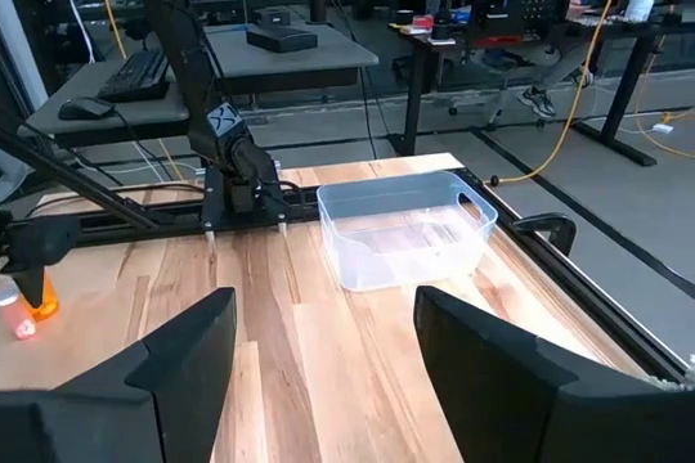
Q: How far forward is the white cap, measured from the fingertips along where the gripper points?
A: 28.1 centimeters
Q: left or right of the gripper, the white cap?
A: left
